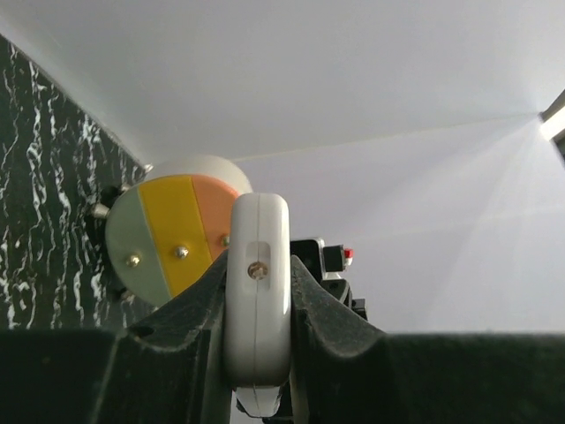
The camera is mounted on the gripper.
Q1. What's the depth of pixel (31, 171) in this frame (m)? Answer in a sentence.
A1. The z-distance from the camera to pixel (31, 171) is 0.463m.

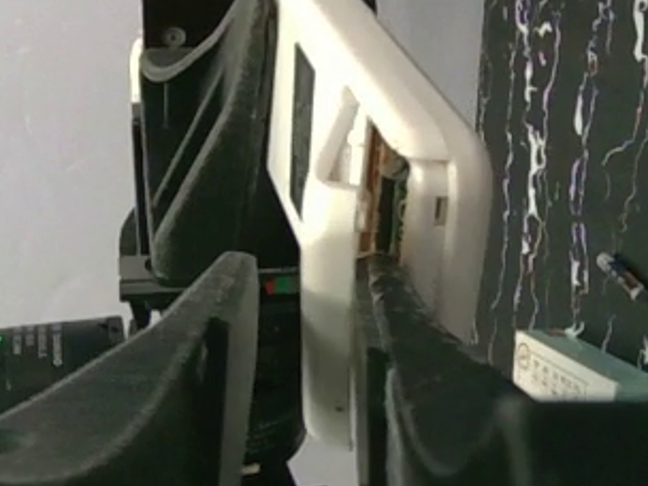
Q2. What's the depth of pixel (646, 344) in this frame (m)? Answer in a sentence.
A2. The z-distance from the camera to pixel (646, 344) is 0.522m.

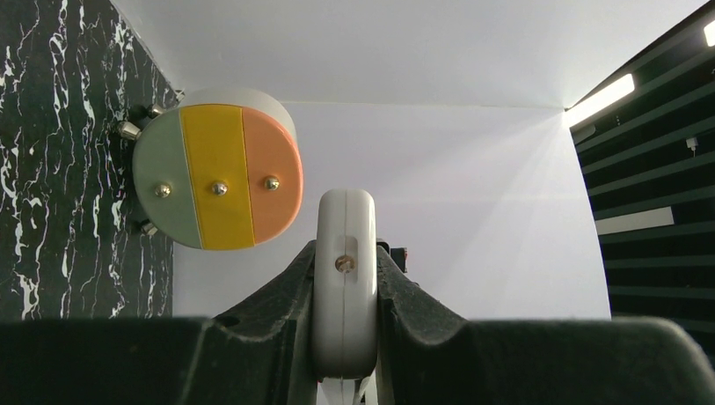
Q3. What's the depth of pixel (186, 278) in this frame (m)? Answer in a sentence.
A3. The z-distance from the camera to pixel (186, 278) is 0.796m.

